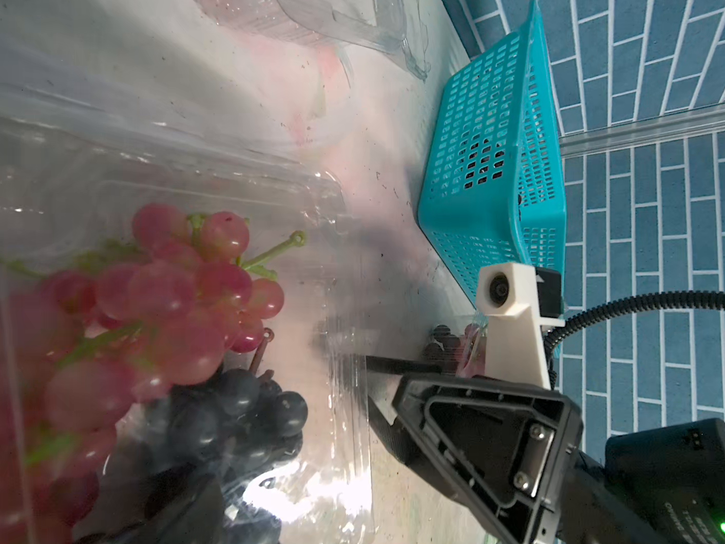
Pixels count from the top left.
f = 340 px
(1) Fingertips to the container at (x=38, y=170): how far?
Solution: 15.1 centimeters
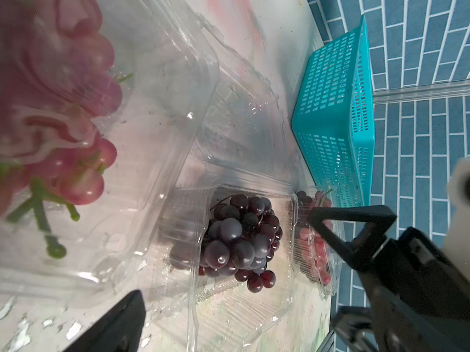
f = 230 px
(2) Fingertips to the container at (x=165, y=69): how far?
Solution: 16.9 centimeters
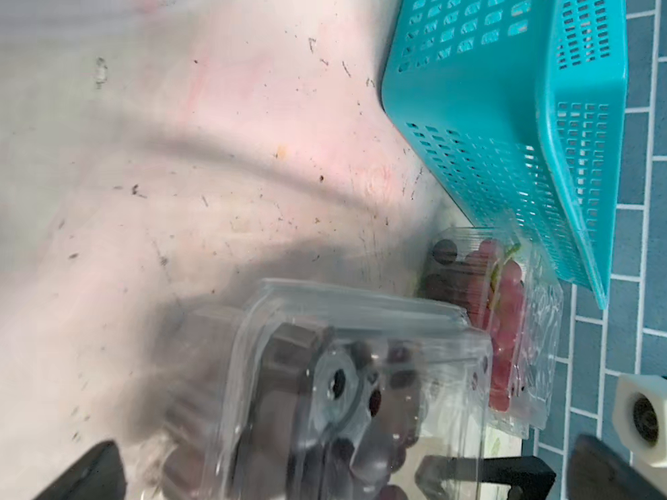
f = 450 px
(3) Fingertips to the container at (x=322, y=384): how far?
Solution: 5.9 centimeters
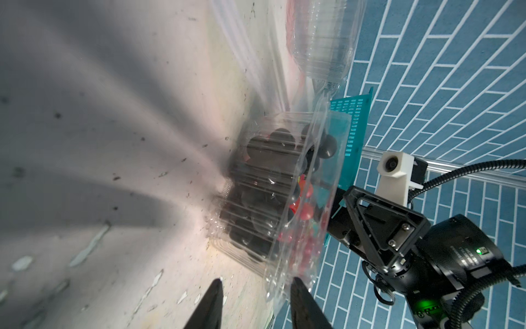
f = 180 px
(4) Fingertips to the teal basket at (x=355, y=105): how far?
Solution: 40.8 centimeters
